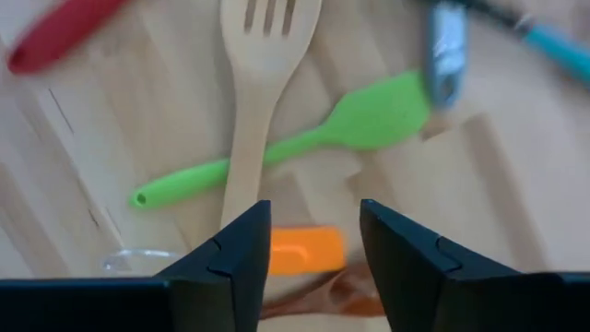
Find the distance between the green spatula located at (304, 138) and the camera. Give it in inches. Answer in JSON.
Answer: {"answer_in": 7.5}
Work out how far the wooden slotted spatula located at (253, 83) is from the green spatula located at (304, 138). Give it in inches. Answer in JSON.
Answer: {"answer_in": 1.9}
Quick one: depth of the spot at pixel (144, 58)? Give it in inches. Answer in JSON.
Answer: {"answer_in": 7.5}
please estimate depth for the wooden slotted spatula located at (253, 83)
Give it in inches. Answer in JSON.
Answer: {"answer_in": 7.5}
